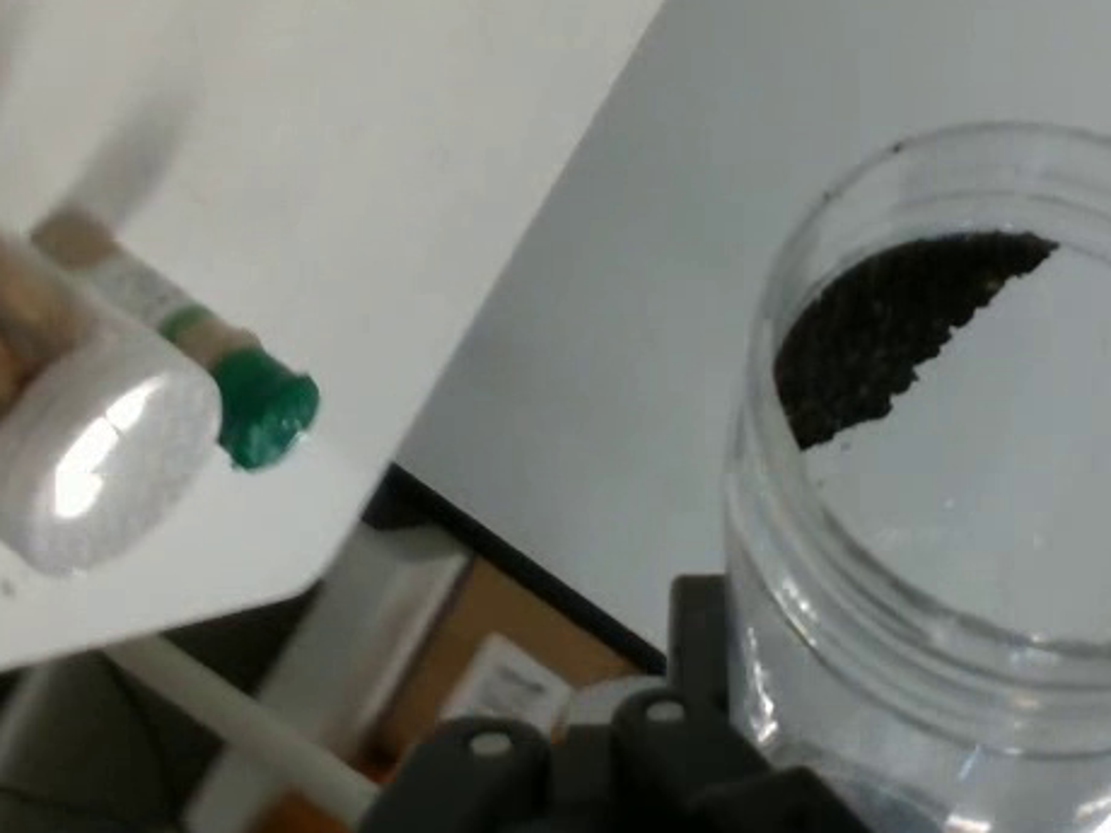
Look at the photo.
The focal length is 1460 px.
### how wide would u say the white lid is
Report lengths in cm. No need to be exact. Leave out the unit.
6

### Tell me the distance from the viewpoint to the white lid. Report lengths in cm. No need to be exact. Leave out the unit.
36

